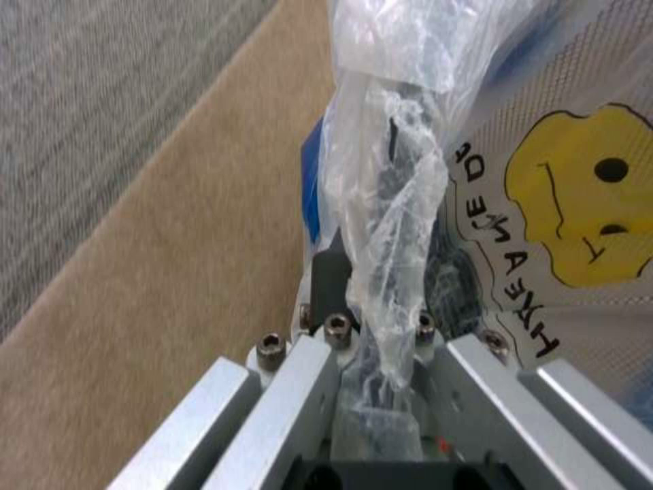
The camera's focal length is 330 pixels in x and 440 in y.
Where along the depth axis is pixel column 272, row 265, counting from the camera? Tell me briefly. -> Somewhere near 36.4cm.
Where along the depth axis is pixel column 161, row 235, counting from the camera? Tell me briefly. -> Somewhere near 34.0cm.
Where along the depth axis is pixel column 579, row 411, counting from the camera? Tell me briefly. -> Somewhere near 7.1cm.
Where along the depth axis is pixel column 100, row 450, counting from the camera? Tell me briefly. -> Somewhere near 27.1cm.
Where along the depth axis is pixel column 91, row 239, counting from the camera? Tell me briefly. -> Somewhere near 32.9cm.
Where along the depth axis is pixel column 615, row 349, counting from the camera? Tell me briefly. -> Somewhere near 19.0cm.
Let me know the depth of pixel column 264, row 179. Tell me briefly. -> The camera is 39.4cm from pixel column 264, row 179.
